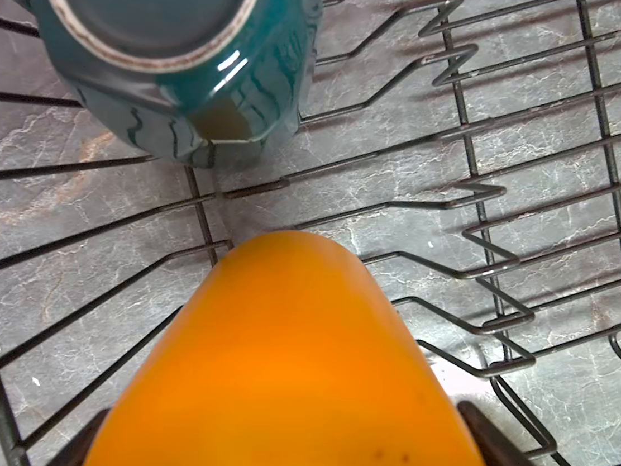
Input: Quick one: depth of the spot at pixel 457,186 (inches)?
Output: roughly 9 inches
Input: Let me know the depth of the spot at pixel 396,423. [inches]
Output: roughly 3 inches
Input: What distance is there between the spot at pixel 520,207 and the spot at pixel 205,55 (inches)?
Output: roughly 9 inches
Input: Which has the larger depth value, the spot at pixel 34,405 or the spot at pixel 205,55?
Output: the spot at pixel 34,405
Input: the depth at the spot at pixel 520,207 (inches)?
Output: roughly 10 inches
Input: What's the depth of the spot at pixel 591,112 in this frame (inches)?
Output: roughly 9 inches
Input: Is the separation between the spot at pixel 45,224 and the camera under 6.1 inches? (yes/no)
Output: no
